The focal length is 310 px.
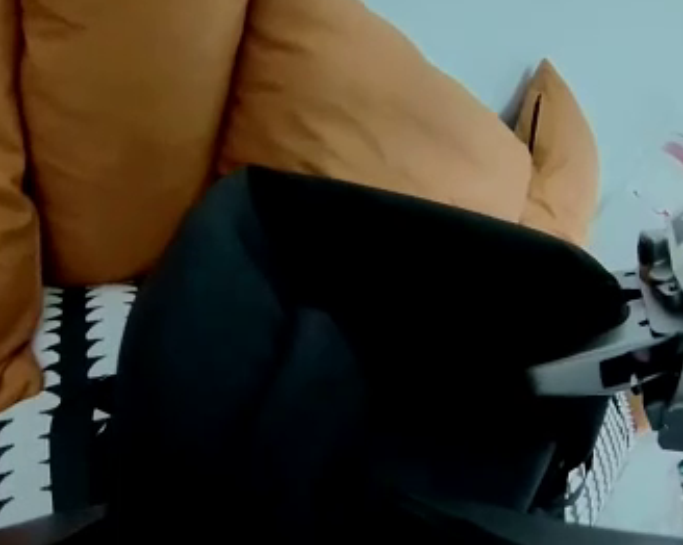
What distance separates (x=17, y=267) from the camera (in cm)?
14.6

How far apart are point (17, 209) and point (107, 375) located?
0.444 ft

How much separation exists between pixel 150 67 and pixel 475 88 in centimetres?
56.0

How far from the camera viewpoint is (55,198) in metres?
0.175

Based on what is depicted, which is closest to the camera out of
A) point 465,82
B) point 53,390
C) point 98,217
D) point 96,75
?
point 53,390

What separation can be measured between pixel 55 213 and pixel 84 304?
0.078m

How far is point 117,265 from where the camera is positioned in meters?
0.226

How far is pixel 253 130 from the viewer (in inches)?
9.72

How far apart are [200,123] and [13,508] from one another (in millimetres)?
286

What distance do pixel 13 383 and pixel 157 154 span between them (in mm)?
192

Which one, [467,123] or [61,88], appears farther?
[467,123]

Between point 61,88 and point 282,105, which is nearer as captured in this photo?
point 61,88

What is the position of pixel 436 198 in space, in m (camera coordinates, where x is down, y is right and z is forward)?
(-0.077, 0.097, 0.333)

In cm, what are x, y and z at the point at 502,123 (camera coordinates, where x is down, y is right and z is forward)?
(-22.4, 24.1, 45.7)

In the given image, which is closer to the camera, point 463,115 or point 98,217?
point 98,217

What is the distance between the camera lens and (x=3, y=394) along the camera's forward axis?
113 mm

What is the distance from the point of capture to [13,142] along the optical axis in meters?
0.141

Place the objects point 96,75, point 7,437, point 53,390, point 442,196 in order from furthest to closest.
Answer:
point 442,196 > point 96,75 > point 53,390 > point 7,437

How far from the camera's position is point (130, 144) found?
0.193m

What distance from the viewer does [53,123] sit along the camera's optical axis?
6.13 inches

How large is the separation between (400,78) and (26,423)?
0.399 metres

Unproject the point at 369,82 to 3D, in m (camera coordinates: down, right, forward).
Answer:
(-0.164, 0.029, 0.267)

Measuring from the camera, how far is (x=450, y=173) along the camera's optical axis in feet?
1.126
